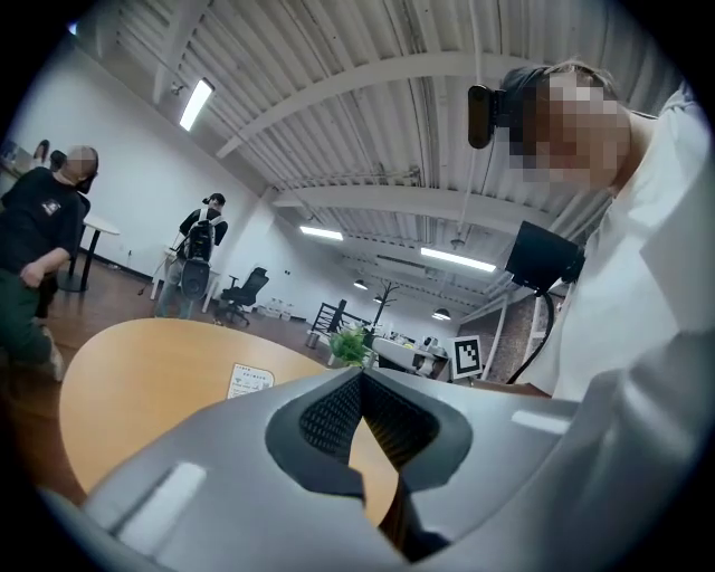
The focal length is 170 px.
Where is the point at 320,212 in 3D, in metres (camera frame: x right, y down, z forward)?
(-1.012, -1.837, 4.034)

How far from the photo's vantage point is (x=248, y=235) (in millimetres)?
3335

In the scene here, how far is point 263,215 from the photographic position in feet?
11.514

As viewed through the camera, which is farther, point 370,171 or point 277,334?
point 277,334

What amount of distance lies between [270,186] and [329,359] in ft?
13.838

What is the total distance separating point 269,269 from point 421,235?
382.7 cm

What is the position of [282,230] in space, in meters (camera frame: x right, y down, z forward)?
(-2.102, -1.468, 4.206)

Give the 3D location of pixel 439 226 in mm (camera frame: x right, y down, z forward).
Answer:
(1446, -1066, 2802)

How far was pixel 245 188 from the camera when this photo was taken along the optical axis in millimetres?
3049

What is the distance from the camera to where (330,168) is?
2425 millimetres

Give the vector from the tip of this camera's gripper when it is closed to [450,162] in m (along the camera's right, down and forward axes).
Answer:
(1.065, -1.501, 1.479)

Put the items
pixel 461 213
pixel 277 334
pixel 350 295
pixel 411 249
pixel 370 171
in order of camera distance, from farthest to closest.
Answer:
pixel 350 295, pixel 411 249, pixel 277 334, pixel 370 171, pixel 461 213

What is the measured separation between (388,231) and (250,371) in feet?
12.492

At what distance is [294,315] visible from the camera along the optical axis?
16.741 ft

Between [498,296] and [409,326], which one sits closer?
[498,296]

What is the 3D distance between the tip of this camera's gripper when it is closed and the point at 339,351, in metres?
0.541

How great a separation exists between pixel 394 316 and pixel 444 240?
2493mm

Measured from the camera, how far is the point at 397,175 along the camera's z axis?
209.6cm

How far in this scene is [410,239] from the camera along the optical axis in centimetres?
367.6

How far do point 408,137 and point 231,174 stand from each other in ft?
11.586

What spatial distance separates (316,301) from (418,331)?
10.753 ft

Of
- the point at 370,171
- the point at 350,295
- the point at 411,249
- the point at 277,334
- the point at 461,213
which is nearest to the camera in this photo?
the point at 461,213

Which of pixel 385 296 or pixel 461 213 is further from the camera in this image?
pixel 385 296

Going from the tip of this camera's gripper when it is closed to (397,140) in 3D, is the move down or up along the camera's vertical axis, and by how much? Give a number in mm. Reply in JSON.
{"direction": "up", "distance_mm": 1748}

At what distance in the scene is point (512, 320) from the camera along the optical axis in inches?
102.17

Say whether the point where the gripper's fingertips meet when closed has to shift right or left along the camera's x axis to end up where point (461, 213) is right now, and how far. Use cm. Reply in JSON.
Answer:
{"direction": "right", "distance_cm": 124.0}

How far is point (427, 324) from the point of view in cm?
449.6
